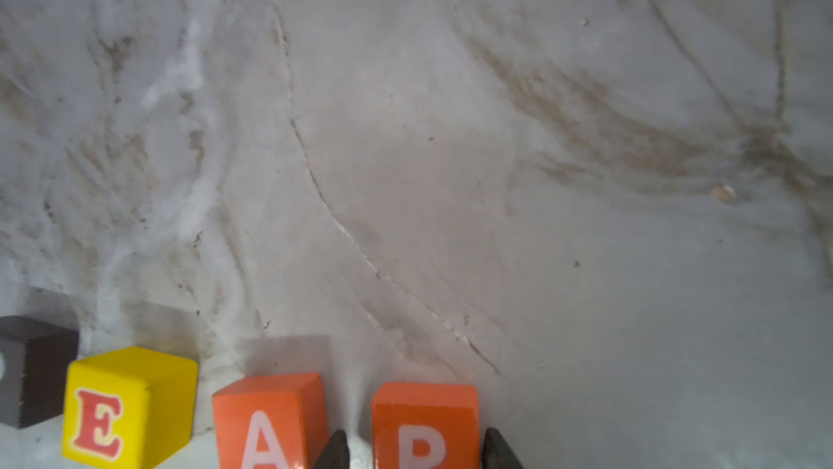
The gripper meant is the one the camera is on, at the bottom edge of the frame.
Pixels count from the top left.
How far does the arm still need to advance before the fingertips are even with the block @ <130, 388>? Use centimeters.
0.6 cm
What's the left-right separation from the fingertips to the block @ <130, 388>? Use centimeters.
Left 8.6 cm
